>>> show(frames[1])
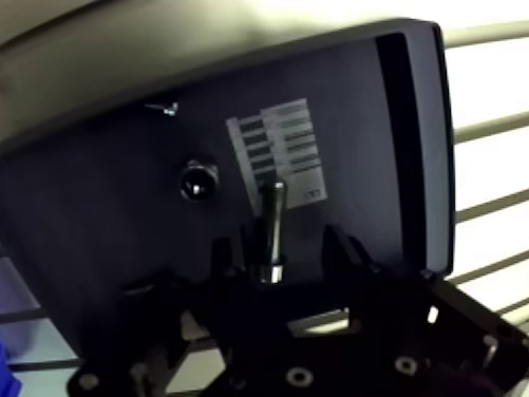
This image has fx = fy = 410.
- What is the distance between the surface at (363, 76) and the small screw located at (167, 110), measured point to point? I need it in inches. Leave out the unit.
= 3.3
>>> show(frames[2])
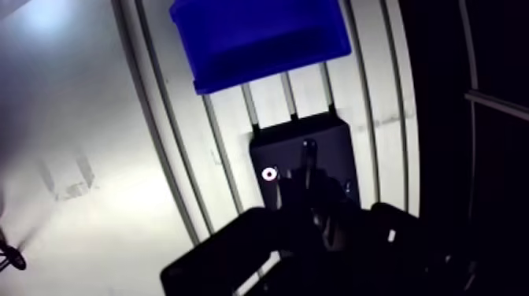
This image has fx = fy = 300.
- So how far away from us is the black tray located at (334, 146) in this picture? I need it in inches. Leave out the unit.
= 14.3
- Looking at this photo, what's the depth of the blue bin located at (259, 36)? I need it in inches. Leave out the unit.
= 13.4
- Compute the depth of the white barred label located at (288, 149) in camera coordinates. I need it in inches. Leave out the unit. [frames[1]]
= 7.0
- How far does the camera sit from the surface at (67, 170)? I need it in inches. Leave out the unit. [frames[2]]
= 14.9
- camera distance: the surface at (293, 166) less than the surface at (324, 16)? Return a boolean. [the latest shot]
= False
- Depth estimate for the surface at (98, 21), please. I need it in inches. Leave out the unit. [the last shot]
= 12.5
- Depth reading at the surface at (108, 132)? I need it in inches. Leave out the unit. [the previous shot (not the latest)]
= 6.6
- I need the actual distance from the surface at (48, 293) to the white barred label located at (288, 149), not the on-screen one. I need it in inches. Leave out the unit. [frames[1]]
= 5.5
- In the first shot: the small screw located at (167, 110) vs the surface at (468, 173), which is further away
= surface at (468, 173)
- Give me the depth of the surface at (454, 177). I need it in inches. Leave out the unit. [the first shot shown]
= 6.6
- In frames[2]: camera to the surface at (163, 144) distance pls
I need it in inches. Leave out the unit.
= 15.1
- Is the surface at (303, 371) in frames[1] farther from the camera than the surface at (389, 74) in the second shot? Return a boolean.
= False
